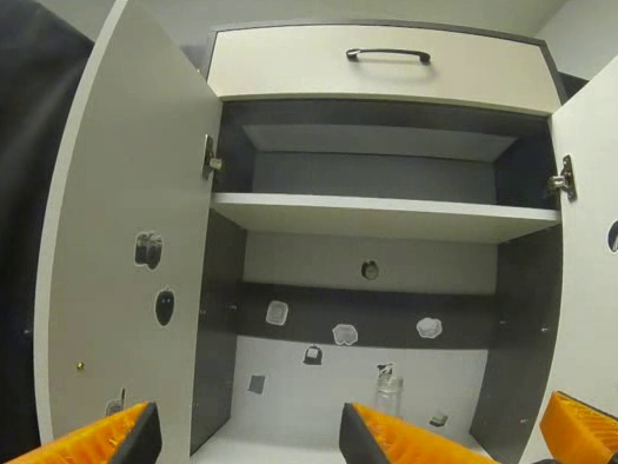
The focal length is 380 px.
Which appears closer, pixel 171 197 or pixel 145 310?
pixel 145 310

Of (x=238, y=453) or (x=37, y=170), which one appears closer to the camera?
(x=238, y=453)

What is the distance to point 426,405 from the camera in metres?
0.612

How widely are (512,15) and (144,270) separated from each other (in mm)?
1759

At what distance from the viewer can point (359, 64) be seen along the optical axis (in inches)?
18.47

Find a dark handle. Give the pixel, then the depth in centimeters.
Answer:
(387, 55), 46.9 centimeters

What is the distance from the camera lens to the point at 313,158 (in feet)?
2.359

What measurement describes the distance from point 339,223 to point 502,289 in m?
0.336

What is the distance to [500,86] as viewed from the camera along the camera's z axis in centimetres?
44.6

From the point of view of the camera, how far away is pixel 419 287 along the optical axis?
664mm

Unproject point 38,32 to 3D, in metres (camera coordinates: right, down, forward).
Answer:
(-0.604, -0.547, 0.590)

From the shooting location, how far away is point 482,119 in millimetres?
477

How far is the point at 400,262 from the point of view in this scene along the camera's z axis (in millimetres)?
678

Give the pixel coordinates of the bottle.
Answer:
[387,390]

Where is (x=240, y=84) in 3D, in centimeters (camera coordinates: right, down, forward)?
(-8.8, -23.3, 47.9)

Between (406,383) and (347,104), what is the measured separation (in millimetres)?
541

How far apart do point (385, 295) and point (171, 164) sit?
0.466 m

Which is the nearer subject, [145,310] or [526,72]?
[145,310]

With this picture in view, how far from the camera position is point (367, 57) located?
471mm
